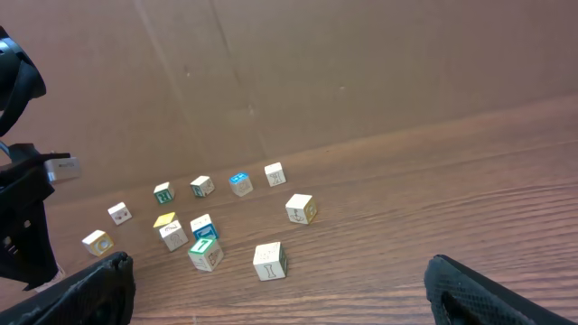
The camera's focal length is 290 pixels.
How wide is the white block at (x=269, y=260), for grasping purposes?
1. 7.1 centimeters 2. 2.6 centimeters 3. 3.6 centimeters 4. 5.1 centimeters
3
